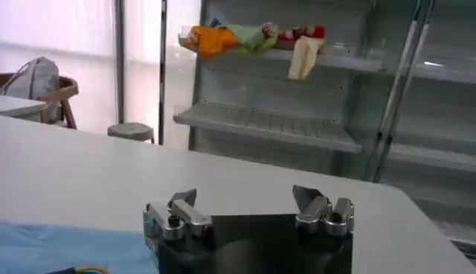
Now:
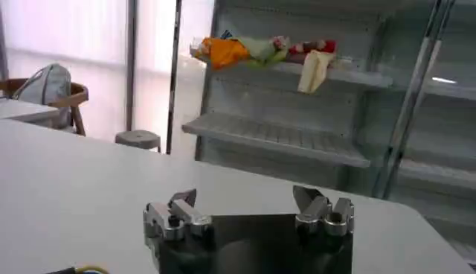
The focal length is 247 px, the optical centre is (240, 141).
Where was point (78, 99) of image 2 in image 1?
[67, 93]
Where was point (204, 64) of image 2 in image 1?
[194, 53]
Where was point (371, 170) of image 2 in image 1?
[362, 155]
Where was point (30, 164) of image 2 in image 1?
[18, 159]
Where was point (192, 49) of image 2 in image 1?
[180, 38]
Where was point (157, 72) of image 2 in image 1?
[147, 63]
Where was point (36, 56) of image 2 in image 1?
[22, 51]
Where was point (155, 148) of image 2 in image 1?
[149, 140]
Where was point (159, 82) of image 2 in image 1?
[149, 73]
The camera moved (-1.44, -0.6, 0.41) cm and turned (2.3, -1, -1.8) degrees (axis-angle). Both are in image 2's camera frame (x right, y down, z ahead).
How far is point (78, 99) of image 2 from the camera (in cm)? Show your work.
Same point in image 1: (67, 93)
Lens distortion: small
With the camera's turn undone = (67, 93) rotated by (-2.3, 1, 1.8) degrees = (76, 98)
Parallax in x = 76 - 78 = -2 px, too small to triangulate
Depth ≈ 153.9 cm
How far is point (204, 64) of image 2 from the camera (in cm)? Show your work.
Same point in image 1: (194, 53)
Lens distortion: small
With the camera's turn undone = (194, 53) rotated by (-2.3, 1, 1.8) degrees = (202, 63)
Parallax in x = 202 - 204 = -2 px, too small to triangulate
Depth ≈ 150.0 cm
